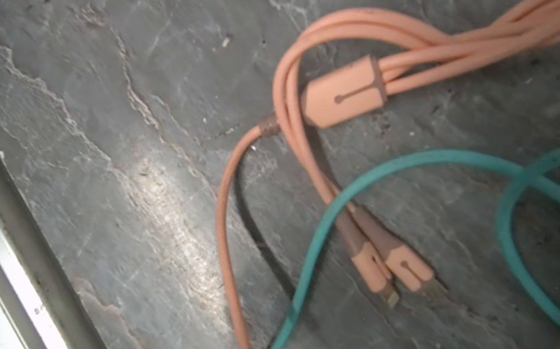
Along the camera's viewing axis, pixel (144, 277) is 0.139 m out.
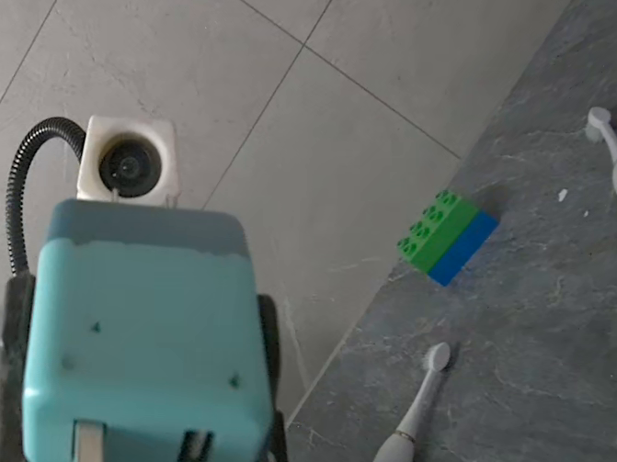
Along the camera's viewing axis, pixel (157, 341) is 0.102 m out.
